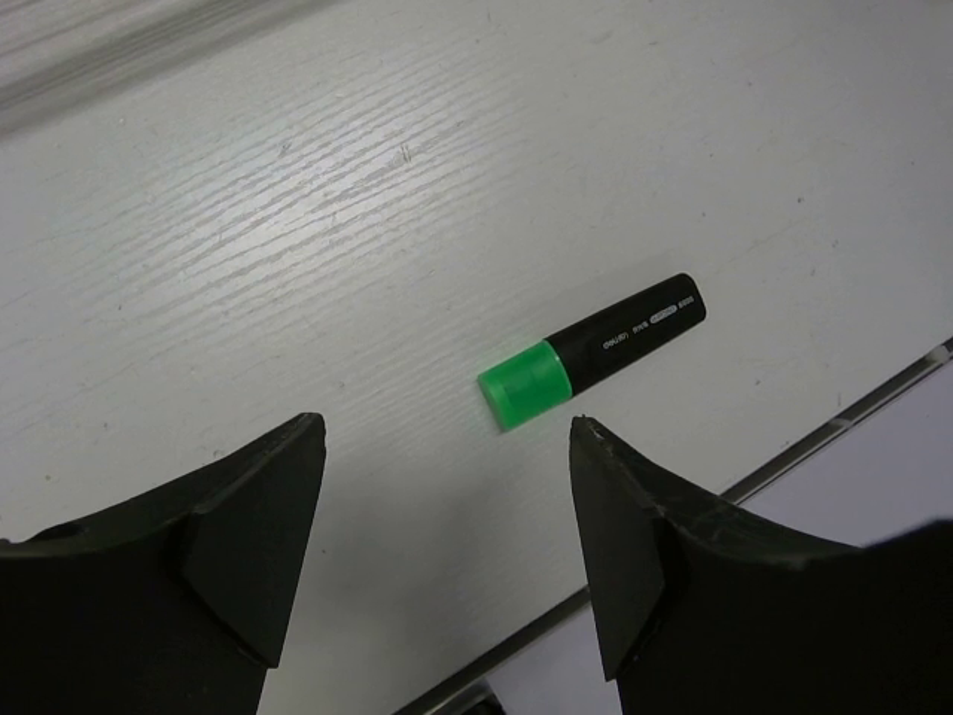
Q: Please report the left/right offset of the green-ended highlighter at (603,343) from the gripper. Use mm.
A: right 63 millimetres
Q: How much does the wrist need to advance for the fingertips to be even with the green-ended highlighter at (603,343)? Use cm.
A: 8.0 centimetres
